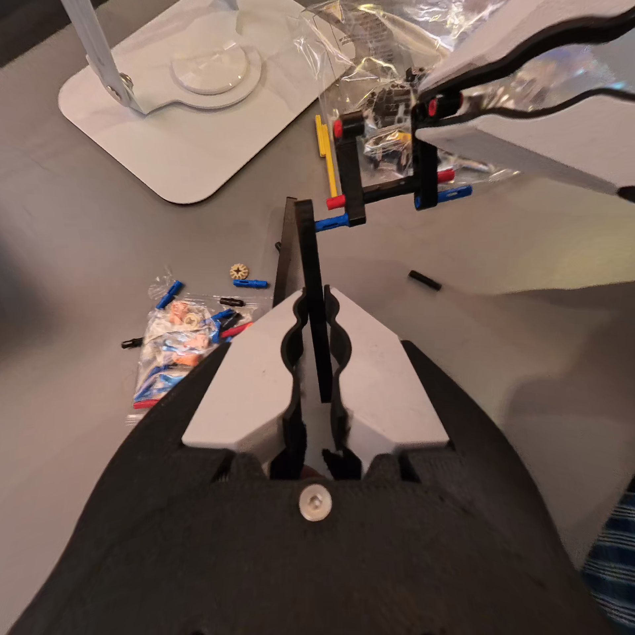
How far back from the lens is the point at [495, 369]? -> 18.5 centimetres.
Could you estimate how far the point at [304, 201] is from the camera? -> 11.6 centimetres.
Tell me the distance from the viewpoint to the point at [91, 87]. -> 22.6 centimetres.
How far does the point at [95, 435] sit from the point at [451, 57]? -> 26.0 centimetres.
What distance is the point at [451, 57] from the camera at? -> 8.6 centimetres.
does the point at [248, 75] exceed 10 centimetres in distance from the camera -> Yep.
